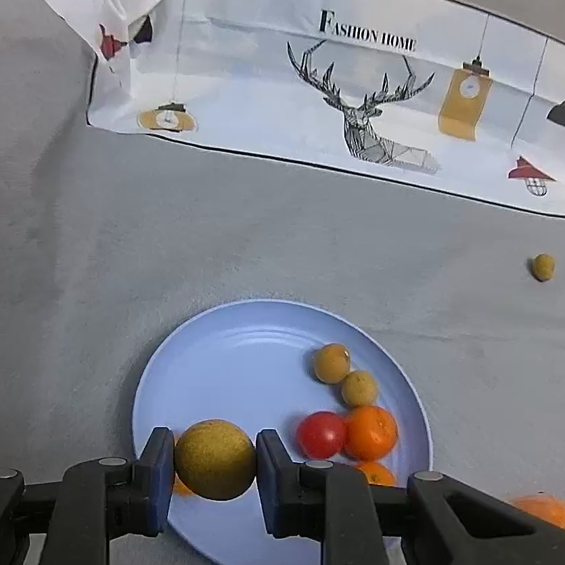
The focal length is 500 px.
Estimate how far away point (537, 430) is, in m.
0.350
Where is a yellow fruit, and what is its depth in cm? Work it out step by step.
Pixel: (215, 451)
Edges: (215, 419), (215, 499)
Size in the image = 499 − 419 = 80 px
Real size ≈ 2.1 cm
Distance from the camera = focal length × real size / size in the image = 500 × 2.1 / 80 = 13.1 cm
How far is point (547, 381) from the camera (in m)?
0.381
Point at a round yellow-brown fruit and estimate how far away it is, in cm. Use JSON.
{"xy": [358, 387], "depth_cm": 32.5}
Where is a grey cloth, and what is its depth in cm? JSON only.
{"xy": [102, 237], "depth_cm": 39.5}
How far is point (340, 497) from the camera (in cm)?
8.9
